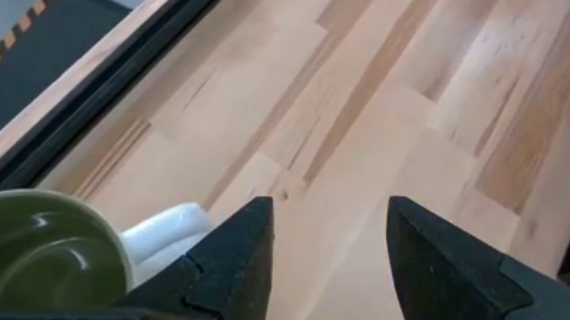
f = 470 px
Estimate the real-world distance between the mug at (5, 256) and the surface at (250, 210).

21.1 cm

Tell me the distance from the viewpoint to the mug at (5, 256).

24.9 cm

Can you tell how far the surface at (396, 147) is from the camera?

33.4 cm

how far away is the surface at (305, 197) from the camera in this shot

31.2 cm

